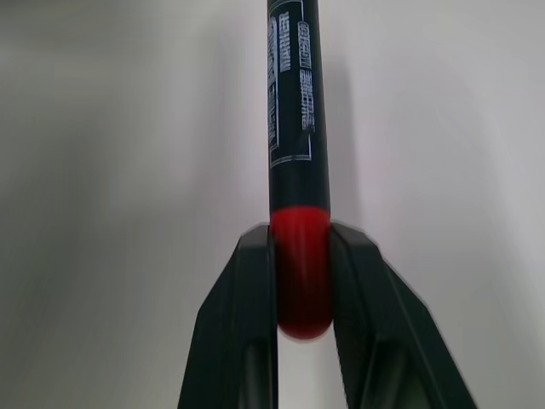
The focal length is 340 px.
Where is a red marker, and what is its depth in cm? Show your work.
Location: (298, 146)
Endpoints: (269, 170), (327, 168)
Apparent span = √((327 − 269)² + (170 − 168)²) = 58 px
Actual span ≈ 1.6 cm
Distance from the camera = focal length × actual span ÷ apparent span = 340 × 1.6 ÷ 58 = 9.4 cm
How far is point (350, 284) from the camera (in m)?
0.069
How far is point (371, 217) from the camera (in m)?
0.146
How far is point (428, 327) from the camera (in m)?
0.062
